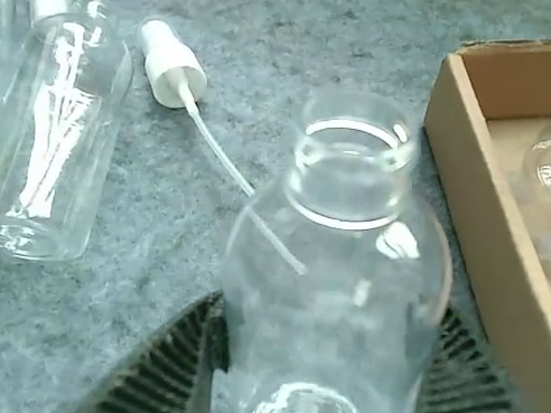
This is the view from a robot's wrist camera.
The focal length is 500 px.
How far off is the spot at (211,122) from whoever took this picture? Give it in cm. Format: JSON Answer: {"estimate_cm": 21.9}
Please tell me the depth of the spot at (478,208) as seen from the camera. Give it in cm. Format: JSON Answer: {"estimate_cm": 16.9}
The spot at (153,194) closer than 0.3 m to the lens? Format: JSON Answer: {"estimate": true}
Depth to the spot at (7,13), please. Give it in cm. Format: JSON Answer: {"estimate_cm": 24.9}
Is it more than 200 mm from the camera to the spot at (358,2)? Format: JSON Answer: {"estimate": true}
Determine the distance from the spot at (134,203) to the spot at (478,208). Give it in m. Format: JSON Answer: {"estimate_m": 0.127}
